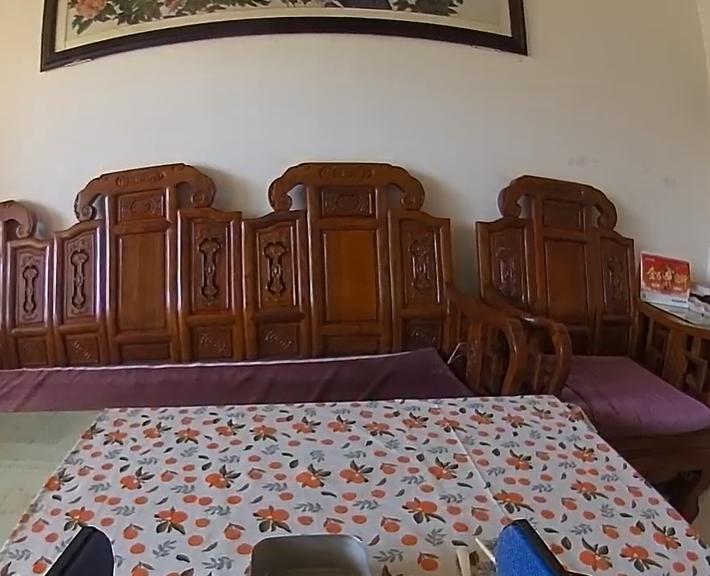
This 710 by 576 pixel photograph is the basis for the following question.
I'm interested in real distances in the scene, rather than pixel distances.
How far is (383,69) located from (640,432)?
4.625 ft

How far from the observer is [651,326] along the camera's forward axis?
5.170ft

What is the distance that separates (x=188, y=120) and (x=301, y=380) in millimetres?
990

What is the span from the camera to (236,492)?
621 mm

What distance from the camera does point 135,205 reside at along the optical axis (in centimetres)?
152.5

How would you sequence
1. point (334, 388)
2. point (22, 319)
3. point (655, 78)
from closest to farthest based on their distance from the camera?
point (334, 388), point (22, 319), point (655, 78)

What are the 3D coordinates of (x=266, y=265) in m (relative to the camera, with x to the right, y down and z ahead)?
(-0.290, -0.078, 1.568)

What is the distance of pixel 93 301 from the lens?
149.7cm

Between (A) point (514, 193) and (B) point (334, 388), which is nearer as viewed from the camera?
(B) point (334, 388)

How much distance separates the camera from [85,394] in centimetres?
120.4

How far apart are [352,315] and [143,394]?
716 mm

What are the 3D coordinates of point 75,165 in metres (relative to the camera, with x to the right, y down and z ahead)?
(-0.994, -0.505, 1.509)

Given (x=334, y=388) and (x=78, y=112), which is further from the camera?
(x=78, y=112)

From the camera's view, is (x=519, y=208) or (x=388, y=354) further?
(x=519, y=208)

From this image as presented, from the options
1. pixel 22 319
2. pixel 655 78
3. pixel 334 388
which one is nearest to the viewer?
pixel 334 388

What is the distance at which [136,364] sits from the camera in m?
1.49

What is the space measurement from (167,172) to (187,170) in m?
0.07

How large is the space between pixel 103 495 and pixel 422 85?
5.223 ft

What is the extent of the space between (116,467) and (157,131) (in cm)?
126.3

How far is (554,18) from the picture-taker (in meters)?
1.61

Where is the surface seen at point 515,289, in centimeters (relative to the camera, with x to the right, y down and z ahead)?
(57.6, -1.3, 165.6)

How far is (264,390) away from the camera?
1.26 metres

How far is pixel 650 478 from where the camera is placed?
3.638 ft
